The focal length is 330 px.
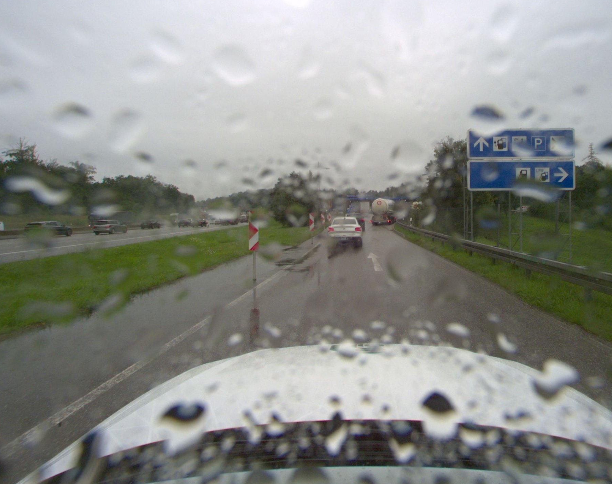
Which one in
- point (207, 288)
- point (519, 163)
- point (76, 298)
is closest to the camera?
point (76, 298)

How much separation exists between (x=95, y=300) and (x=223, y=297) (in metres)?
2.59

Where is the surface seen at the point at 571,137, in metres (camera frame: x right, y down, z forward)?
(11.07, -4.25, 12.07)

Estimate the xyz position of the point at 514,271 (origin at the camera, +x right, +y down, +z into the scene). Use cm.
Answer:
(526, 74, 772)

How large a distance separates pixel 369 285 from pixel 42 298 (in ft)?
20.9

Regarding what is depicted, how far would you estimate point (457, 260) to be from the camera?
10.6 meters

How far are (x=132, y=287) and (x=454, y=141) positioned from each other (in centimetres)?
1241

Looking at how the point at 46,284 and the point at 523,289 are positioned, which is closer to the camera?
the point at 523,289

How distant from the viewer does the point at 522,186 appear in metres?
12.6

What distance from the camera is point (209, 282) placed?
335 inches

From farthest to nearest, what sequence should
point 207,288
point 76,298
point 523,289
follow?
point 207,288, point 76,298, point 523,289

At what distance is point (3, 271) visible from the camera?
10026 mm

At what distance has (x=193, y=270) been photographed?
10391 mm

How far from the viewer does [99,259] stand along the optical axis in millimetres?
12932

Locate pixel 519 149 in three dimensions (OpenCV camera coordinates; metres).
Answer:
(8.93, -3.80, 12.47)

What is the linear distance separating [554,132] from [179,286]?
48.9 feet

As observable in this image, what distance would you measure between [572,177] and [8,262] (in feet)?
67.2

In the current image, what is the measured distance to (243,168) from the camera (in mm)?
8587

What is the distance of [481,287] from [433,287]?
3.41 feet

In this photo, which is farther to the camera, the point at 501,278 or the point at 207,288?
the point at 207,288

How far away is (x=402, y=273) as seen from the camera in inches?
341

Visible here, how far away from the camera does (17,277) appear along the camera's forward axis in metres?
9.59

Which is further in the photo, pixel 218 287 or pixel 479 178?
pixel 479 178
